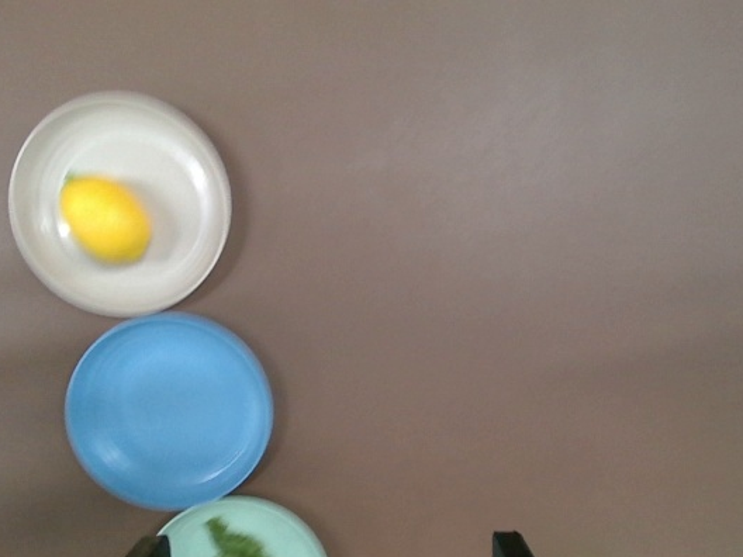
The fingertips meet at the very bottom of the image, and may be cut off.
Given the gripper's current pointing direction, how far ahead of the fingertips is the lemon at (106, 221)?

33.6 cm forward.

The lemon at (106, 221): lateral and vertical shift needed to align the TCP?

Jog 22.0 cm to the left and 12.7 cm up.

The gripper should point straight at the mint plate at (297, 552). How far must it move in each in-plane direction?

6.1 cm to the left and 21.1 cm down in the gripper frame.

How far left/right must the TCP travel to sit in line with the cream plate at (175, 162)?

Looks like 16.7 cm to the left.

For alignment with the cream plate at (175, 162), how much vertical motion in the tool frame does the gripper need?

Target offset 18.4 cm up.

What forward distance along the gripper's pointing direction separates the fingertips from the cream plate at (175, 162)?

36.8 cm from the fingertips.

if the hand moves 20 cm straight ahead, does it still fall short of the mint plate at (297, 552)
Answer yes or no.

Yes

